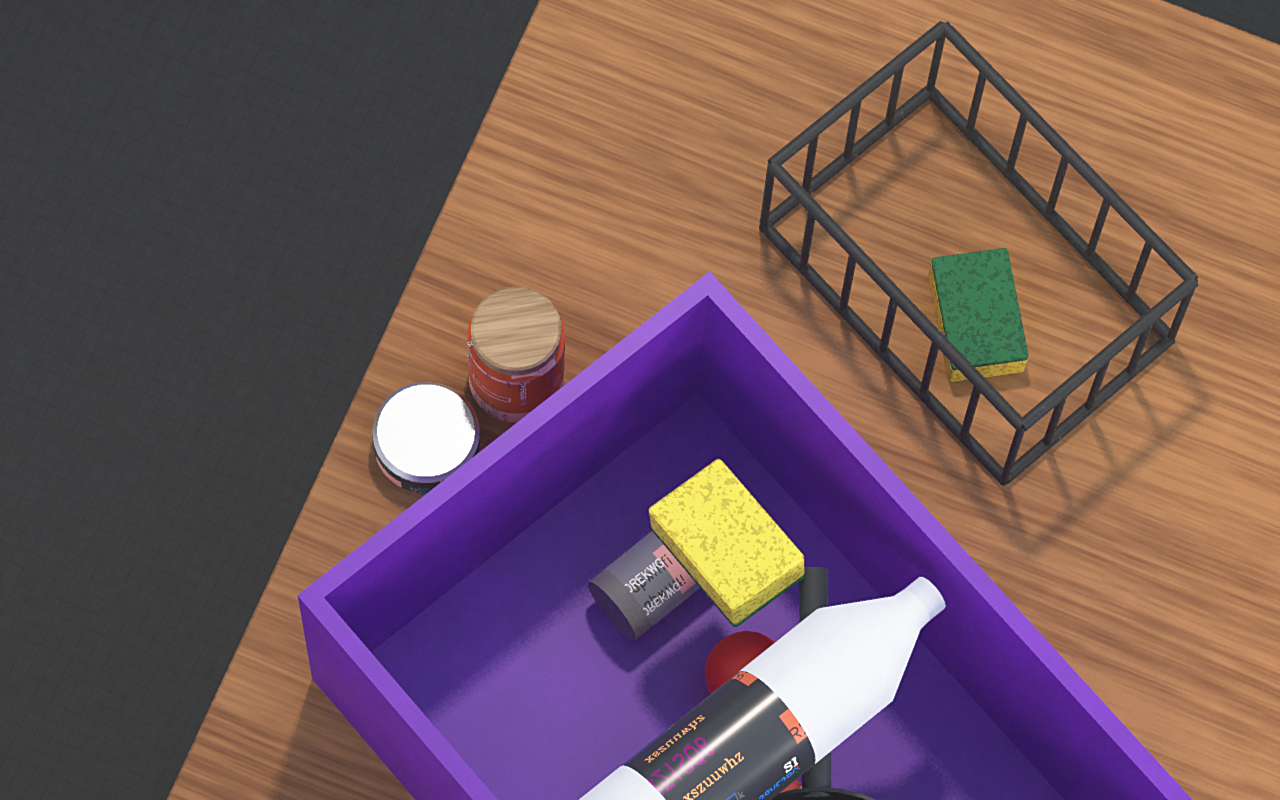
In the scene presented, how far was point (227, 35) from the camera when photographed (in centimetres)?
446.4

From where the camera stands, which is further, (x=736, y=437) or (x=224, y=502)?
(x=224, y=502)

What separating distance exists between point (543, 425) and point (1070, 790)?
504mm

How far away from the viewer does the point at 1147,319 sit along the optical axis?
10.738ft

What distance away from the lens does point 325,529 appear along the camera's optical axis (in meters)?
3.342

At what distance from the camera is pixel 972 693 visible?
329.5 centimetres

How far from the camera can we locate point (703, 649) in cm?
331.2

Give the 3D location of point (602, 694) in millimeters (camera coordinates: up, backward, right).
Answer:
(-231, -3298, -29)

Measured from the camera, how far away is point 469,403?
3.347 meters

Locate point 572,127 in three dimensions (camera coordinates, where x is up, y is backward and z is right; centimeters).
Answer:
(22.4, -346.6, -5.6)

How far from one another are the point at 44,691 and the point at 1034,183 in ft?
4.199

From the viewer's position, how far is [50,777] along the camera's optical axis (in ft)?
13.725

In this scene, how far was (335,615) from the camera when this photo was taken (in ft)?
10.131

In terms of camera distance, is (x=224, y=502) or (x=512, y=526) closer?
(x=512, y=526)

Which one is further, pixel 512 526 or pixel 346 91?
pixel 346 91

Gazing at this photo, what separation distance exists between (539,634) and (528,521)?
90mm

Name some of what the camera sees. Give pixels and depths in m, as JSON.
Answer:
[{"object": "can", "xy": [424, 435], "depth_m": 3.334}]

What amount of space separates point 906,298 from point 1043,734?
1.165 ft
